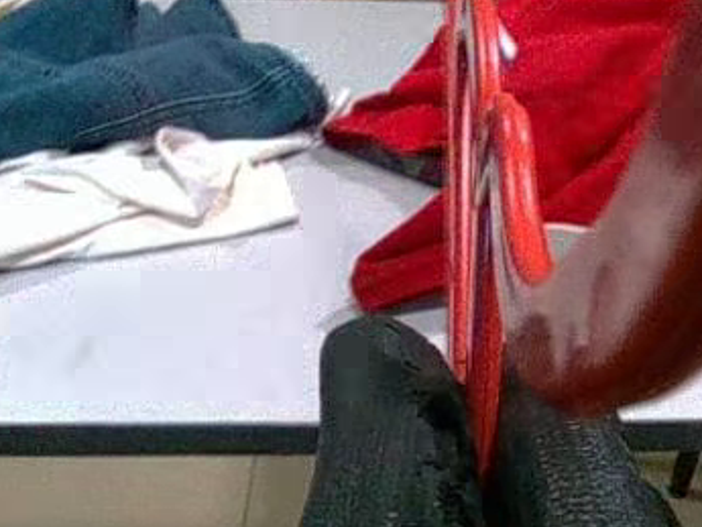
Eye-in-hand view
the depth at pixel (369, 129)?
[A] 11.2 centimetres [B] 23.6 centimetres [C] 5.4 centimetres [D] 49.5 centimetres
[D]
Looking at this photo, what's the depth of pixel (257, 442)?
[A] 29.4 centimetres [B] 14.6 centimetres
[A]
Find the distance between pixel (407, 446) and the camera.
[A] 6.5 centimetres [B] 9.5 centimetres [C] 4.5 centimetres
[A]
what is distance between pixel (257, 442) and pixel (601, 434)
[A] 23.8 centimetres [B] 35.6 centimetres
[A]
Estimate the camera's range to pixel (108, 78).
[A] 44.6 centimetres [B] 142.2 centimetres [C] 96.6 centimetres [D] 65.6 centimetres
[A]
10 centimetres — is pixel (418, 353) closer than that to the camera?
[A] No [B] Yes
[B]
